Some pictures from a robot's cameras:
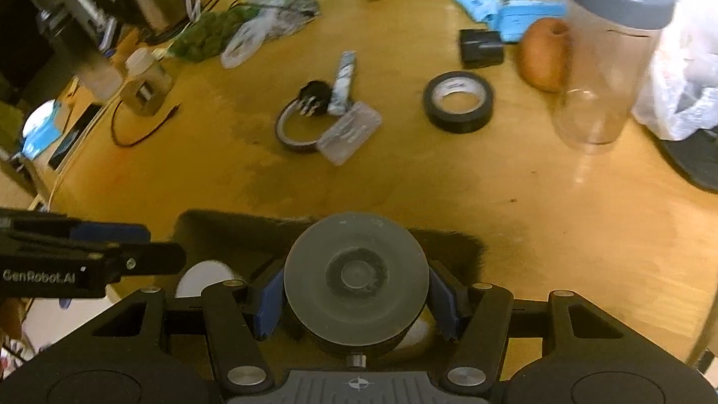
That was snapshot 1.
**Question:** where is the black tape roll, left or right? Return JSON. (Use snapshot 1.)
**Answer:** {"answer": "right"}

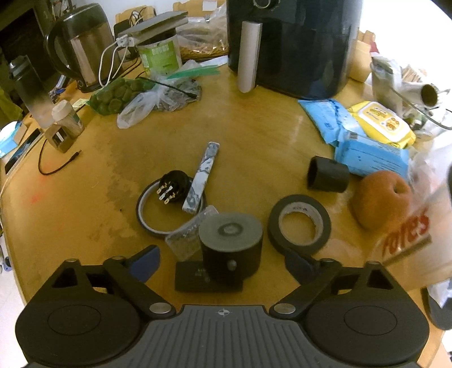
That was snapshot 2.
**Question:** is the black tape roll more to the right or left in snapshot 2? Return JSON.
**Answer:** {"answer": "right"}

